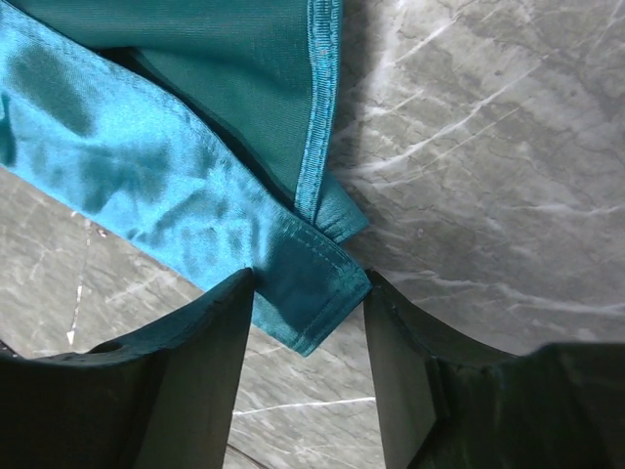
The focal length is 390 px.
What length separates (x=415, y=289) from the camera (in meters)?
0.147

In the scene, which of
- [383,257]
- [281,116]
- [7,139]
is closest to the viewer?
[281,116]

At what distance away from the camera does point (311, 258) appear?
135 mm

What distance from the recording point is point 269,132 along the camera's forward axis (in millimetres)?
125

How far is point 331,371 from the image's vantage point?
0.624 feet

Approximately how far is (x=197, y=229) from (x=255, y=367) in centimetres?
9.9

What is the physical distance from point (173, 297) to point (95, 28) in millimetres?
137

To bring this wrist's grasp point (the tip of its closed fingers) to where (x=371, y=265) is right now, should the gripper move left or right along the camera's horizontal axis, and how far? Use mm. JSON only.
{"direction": "right", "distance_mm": 25}

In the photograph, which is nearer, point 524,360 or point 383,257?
point 524,360

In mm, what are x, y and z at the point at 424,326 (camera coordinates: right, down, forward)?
(24, 22, 89)

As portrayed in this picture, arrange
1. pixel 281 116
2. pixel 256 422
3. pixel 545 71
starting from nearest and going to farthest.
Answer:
1. pixel 545 71
2. pixel 281 116
3. pixel 256 422

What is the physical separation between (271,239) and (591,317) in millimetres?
109

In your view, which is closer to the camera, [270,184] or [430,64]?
[430,64]

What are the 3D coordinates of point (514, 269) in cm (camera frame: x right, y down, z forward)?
(6.4, 1.2, 12.7)

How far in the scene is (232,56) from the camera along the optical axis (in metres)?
0.115

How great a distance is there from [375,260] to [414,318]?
5.4cm

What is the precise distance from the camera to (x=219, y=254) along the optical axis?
0.156m

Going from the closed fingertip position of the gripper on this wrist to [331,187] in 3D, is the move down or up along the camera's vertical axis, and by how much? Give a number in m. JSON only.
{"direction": "up", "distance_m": 0.033}

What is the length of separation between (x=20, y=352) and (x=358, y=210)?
399 mm

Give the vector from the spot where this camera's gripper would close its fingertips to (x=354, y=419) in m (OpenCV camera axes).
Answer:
(0.023, 0.080, 0.052)

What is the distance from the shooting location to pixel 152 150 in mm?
149

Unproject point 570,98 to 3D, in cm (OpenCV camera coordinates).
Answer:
(6.5, -3.5, 9.8)

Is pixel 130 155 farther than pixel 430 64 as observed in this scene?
Yes

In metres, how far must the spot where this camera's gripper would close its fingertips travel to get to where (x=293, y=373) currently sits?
0.079

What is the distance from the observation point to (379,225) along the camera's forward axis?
13.9 cm

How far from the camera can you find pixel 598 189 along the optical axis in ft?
0.347

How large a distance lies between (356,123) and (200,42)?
54 mm
